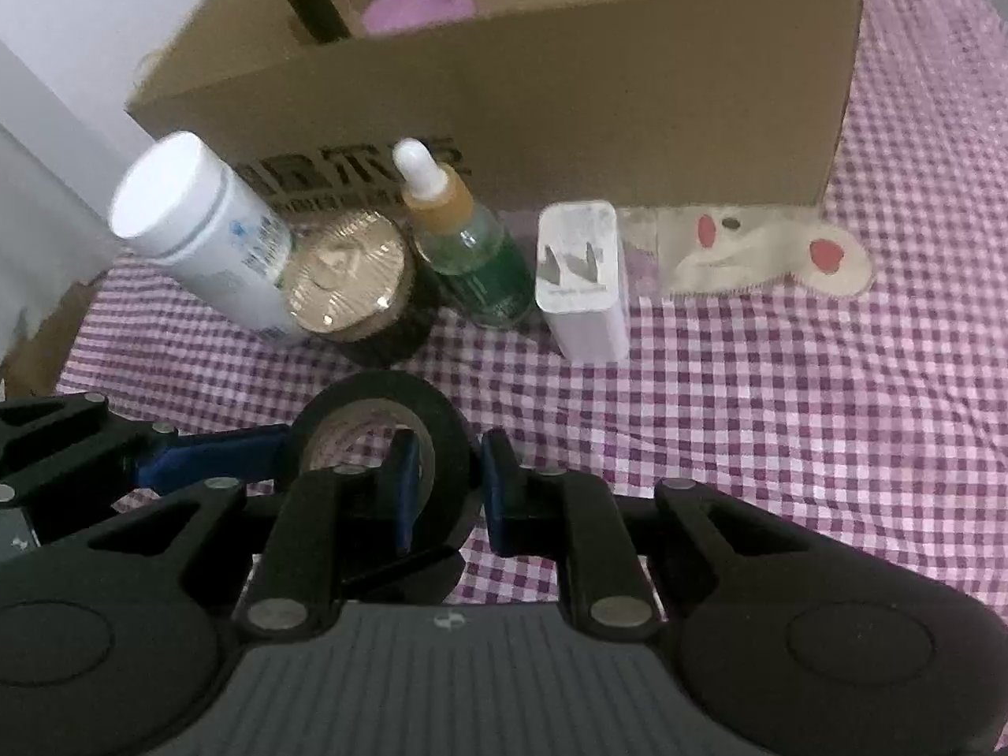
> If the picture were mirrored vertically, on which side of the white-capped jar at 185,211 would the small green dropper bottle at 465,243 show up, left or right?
right
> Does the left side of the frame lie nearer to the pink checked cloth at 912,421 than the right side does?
no
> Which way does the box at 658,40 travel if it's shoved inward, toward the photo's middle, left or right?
left
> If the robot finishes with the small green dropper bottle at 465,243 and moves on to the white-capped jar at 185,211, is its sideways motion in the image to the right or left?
left
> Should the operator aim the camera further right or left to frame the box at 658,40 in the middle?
right
